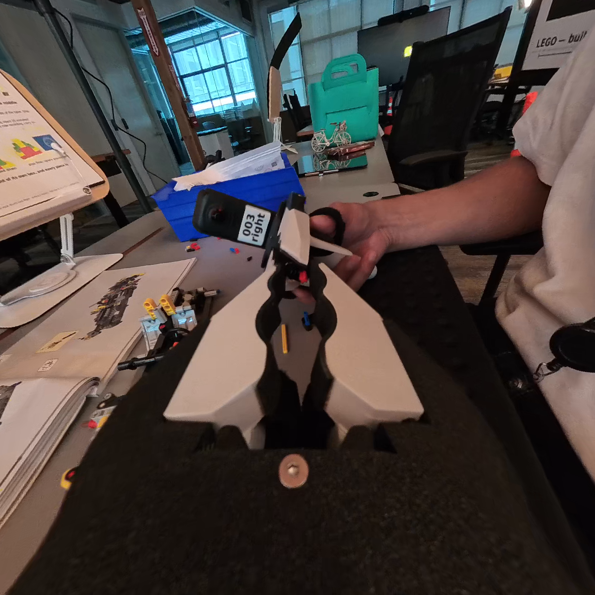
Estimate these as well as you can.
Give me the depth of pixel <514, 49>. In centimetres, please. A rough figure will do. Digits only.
475
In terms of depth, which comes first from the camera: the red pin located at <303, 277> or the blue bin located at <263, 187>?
red pin
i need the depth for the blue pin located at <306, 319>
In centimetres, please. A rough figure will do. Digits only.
26
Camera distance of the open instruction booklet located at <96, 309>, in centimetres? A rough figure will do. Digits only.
38
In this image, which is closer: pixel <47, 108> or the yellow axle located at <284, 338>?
yellow axle located at <284, 338>
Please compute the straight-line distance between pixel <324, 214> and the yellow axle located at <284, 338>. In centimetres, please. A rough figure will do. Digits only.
13
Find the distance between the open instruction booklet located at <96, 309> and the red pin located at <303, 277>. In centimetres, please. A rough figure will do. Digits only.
39
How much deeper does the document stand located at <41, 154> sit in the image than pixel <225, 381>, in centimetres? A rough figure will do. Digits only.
34
